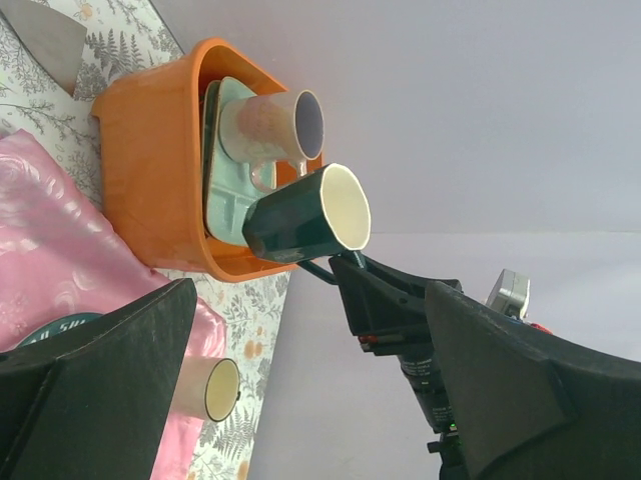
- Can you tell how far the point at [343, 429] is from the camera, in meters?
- 0.820 m.
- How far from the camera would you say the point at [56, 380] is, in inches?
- 2.8 in from the camera.
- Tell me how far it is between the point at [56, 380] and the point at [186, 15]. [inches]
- Somewhere around 26.1 in.
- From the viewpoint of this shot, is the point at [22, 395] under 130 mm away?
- yes
